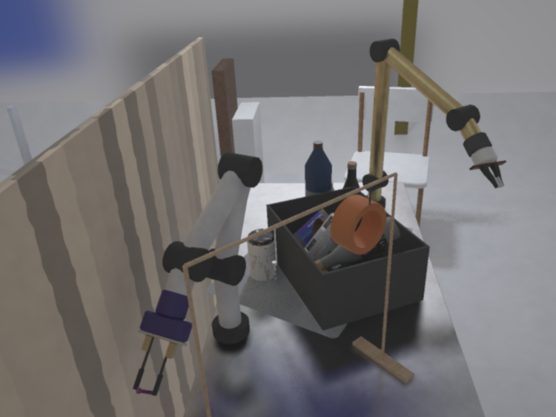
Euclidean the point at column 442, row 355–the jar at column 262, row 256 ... 0.54 m
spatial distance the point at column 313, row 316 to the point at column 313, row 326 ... 0.04 m
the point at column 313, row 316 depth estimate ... 1.28 m
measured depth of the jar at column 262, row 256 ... 1.38 m
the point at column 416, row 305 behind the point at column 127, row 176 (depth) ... 0.21 m
